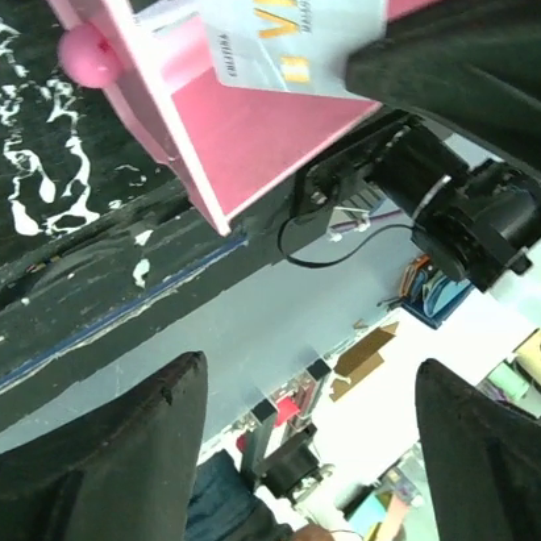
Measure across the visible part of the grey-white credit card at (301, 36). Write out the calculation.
Real size ≈ 5.3 cm
Opposite edges: (207, 36), (381, 36)
Apparent size = 381 - 207 = 174 px
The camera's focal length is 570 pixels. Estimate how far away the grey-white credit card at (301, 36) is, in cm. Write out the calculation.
Distance from the camera = focal length × real size / apparent size = 570 × 5.3 / 174 = 17.4 cm
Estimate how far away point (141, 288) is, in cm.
38.2
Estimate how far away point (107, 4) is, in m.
0.13
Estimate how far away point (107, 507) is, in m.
0.08
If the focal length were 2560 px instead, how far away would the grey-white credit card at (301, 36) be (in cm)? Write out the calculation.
Distance from the camera = focal length × real size / apparent size = 2560 × 5.3 / 174 = 78.0 cm
